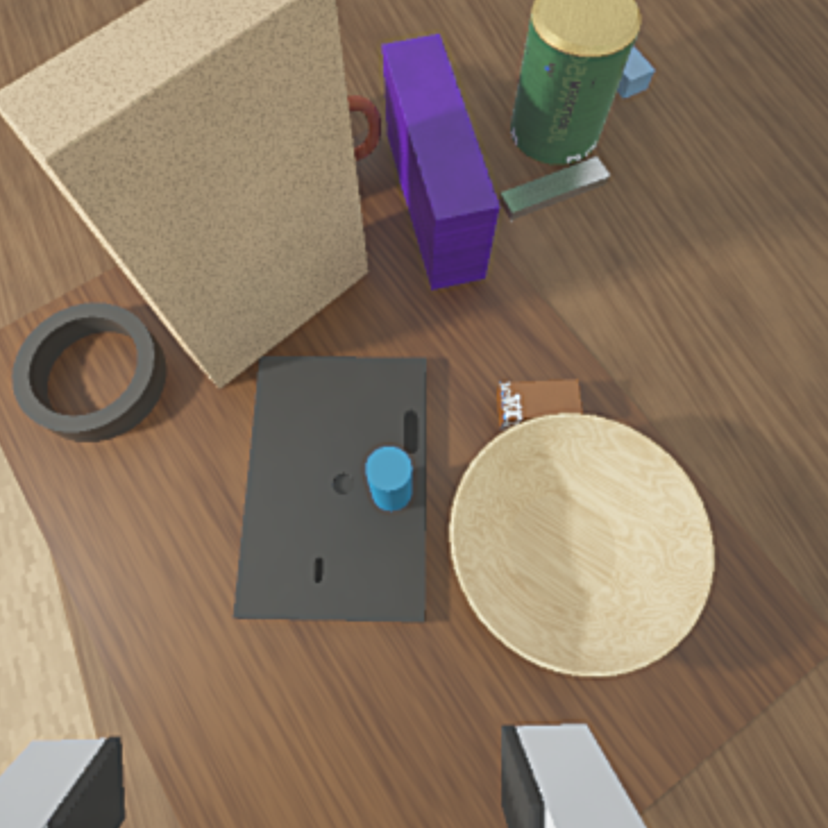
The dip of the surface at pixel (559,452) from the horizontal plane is 47°.
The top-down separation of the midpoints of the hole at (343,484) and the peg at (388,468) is 3.3cm.
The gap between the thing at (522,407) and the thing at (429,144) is 9.4cm.
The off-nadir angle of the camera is 20°.
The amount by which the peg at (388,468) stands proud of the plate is 5.9cm.
